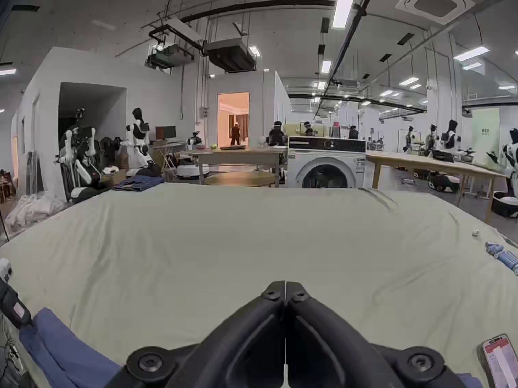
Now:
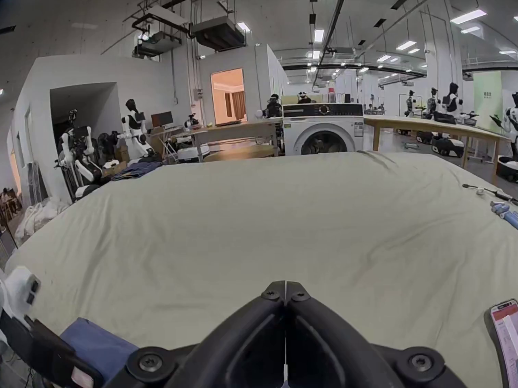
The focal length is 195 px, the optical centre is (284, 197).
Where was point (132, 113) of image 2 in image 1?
[137, 122]
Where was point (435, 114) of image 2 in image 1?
[433, 151]
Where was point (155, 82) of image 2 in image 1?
[163, 95]
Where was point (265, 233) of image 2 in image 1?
[274, 270]
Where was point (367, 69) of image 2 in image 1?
[369, 102]
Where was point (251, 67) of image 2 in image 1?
[258, 91]
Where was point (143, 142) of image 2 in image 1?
[144, 153]
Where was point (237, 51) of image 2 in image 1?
[246, 75]
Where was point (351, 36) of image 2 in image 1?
[357, 69]
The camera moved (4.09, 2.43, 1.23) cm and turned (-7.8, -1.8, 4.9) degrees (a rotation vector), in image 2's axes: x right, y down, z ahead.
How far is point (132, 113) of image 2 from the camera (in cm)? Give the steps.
Match in image 1: (137, 122)
Lens distortion: too large to triangulate
Depth by eye: about 269.7 cm
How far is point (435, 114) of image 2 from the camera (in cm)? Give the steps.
Match in image 1: (433, 151)
Lens distortion: too large to triangulate
Depth by eye: about 158.2 cm
